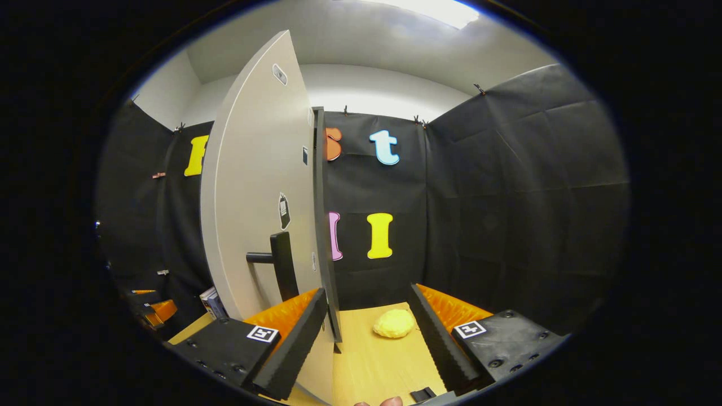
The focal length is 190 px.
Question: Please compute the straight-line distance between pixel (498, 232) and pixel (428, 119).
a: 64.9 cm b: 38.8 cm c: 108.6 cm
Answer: c: 108.6 cm

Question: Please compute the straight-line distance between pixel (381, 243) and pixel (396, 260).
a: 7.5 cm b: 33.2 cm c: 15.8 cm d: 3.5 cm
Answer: c: 15.8 cm

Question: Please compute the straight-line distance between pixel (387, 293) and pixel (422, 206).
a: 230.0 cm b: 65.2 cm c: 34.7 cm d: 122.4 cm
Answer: b: 65.2 cm

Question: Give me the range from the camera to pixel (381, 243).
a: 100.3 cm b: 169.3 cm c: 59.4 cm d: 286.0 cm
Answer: a: 100.3 cm

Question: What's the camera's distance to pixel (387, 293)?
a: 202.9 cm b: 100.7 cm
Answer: b: 100.7 cm

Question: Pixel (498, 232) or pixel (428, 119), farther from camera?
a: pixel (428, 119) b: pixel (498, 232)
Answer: a: pixel (428, 119)

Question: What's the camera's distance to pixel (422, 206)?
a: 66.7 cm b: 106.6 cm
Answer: b: 106.6 cm

